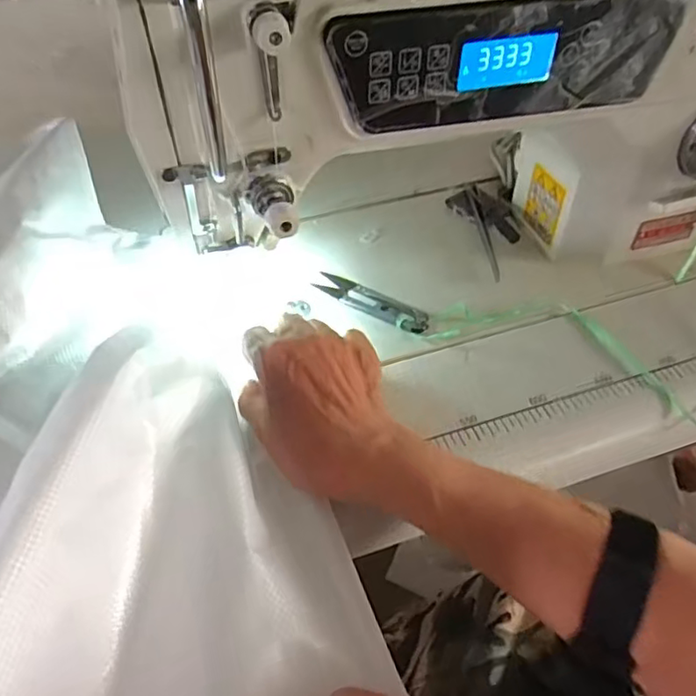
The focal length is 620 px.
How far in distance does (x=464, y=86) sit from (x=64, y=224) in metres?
0.308

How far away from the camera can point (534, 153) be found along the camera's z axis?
1.567 ft

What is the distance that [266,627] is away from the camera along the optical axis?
0.284 meters

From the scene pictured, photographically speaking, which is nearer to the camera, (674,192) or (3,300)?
(3,300)

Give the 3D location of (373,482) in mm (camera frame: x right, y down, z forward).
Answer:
(13, 68, 312)

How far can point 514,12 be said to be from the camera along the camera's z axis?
1.032 ft

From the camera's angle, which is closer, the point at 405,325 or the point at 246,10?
the point at 246,10

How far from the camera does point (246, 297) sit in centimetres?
46.2

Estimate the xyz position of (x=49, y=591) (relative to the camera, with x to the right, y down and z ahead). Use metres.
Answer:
(-0.117, 0.095, 0.243)

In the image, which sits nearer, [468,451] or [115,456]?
[115,456]

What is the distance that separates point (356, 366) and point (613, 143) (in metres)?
0.223

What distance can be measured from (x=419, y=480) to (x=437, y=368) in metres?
0.121

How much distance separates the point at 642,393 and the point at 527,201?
0.595ft

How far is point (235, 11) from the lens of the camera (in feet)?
0.936

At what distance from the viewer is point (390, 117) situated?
0.335 metres

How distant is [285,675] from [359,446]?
0.110 meters

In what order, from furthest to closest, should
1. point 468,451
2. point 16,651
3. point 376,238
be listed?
1. point 376,238
2. point 468,451
3. point 16,651

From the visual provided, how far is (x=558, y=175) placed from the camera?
1.475 feet

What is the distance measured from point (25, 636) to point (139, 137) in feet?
0.755

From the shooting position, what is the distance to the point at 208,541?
307 millimetres

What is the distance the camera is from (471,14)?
0.309 m

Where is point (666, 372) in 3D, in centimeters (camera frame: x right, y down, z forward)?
(21.2, 1.6, 41.2)

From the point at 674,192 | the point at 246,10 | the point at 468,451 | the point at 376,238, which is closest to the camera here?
the point at 246,10
